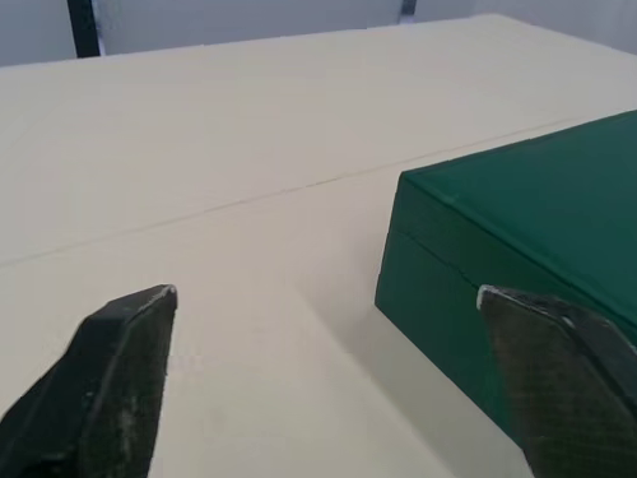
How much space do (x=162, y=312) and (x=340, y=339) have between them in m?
0.19

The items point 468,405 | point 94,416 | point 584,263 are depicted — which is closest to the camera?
point 94,416

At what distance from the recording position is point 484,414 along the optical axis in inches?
9.22

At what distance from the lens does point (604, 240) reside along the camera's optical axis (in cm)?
20.5

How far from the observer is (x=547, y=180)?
246 mm

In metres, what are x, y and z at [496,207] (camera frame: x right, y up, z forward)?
(0.075, 0.013, 0.220)

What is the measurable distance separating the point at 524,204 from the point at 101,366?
20.0cm

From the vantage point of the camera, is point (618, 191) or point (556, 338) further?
point (618, 191)

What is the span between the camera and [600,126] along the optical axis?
1.026 feet

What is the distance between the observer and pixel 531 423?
8.2cm

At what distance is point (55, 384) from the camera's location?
6.1cm

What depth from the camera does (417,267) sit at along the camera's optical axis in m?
0.25

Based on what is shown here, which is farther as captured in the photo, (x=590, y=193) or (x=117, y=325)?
(x=590, y=193)

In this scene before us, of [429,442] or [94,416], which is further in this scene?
[429,442]

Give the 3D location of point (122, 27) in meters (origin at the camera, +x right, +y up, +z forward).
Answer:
(-0.377, 0.407, 0.950)

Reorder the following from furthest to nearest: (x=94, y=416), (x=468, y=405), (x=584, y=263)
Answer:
1. (x=468, y=405)
2. (x=584, y=263)
3. (x=94, y=416)

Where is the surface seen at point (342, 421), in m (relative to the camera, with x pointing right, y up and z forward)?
(0.010, -0.083, 0.228)

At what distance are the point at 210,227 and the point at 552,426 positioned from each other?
0.29 metres

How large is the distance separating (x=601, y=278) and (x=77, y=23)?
3.161 ft

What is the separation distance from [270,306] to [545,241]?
0.486 ft

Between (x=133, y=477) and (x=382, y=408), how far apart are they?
18.2 centimetres

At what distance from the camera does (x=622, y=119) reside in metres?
0.33

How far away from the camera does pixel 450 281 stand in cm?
23.0
